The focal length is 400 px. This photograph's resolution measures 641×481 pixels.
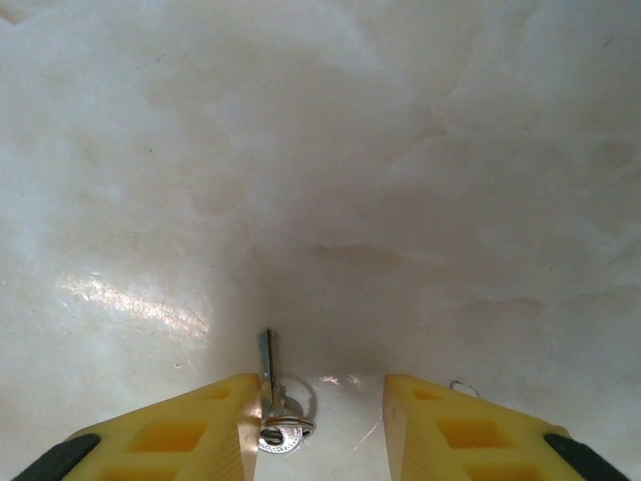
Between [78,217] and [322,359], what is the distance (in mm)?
68

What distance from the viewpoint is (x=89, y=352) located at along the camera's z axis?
0.101 metres

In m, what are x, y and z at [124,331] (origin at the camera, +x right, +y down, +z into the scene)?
(-0.050, 0.022, 0.100)

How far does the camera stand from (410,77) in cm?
8.4

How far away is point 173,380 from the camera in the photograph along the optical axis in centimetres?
10.2

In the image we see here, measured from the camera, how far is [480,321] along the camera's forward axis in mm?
97

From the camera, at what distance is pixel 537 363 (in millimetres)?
99

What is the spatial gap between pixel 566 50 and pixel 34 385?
0.497 feet

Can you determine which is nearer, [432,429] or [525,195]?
[432,429]

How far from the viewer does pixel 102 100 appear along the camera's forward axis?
0.087 meters

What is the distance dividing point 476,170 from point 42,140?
0.324ft

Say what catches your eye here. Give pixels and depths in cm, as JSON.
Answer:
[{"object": "key", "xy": [268, 386], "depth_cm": 10.0}]

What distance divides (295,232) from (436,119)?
0.132 ft

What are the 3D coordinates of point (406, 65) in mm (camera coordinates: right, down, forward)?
(18, -38, 83)

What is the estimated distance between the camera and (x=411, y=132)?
0.087m

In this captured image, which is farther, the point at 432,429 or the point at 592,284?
the point at 592,284

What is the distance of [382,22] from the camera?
0.082m
